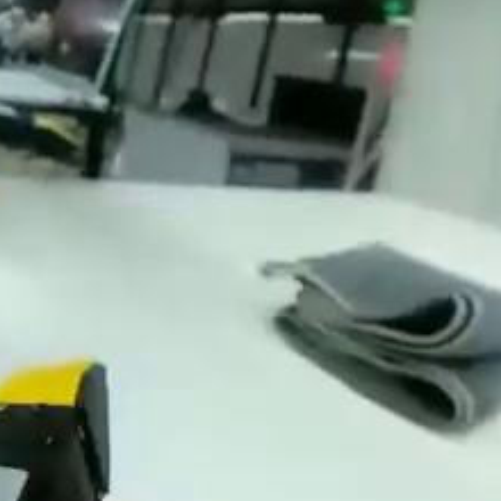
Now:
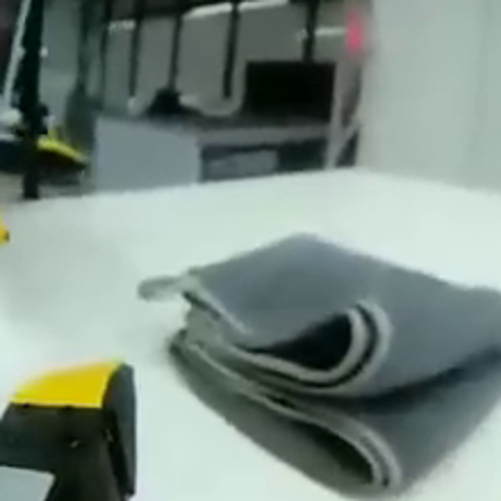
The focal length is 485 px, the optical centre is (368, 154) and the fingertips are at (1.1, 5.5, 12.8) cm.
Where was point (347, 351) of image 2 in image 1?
[448, 323]
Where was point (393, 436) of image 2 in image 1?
[471, 387]
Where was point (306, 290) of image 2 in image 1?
[402, 281]
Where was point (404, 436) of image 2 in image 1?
[476, 390]
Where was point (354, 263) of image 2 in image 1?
[428, 268]
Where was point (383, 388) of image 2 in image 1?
[469, 352]
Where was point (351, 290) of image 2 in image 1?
[441, 284]
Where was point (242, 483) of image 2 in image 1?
[341, 423]
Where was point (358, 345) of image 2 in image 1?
[458, 319]
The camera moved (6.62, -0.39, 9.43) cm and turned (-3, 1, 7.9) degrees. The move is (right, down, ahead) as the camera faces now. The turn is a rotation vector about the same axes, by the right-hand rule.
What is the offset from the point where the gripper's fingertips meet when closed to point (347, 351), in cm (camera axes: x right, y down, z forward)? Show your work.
Match in image 1: (448, 323)
Lens distortion: large, but it mostly cancels out here
Without the rotation = (448, 323) rotated by (3, -1, -7.9) degrees = (458, 283)
Shift in x = 458 - 347 = 111 px
Pixels from centre = 458 - 368 = 90 px
Depth = (focal length * move right - pixels from centre * move ahead) / shift = (485 * 6.62 - 90 * 9.43) / 111 = (3210.7 - 848.7) / 111 = 2362 / 111 = 21.3 cm
Right of the camera: about -1.0 cm
Down from the camera: about 9.2 cm
Offset = (right, down, depth) - fingertips = (-1.0, 9.2, 21.3) - (1.1, 5.5, 12.8) = (-2.1, 3.7, 8.5) cm
Between the fingers? no
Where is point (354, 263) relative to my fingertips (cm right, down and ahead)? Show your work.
Match in image 1: (428, 268)
Lens distortion: small
Without the rotation = (428, 268) rotated by (3, -1, -7.9) degrees = (432, 233)
Shift in x = 432 - 354 = 78 px
Pixels from centre = 432 - 368 = 64 px
Depth = (focal length * move right - pixels from centre * move ahead) / shift = (485 * 6.62 - 64 * 9.43) / 78 = (3210.7 - 603.52) / 78 = 2607.18 / 78 = 33.4 cm
Right of the camera = (x - centre x) * depth / focal length = (354 - 368) * 33.4 / 485 = -1.0 cm
Down from the camera = (y - centre y) * depth / focal length = (263 - 154) * 33.4 / 485 = 7.5 cm
Offset = (right, down, depth) - fingertips = (-1.0, 7.5, 33.4) - (1.1, 5.5, 12.8) = (-2.1, 2.0, 20.6) cm
Between the fingers? no
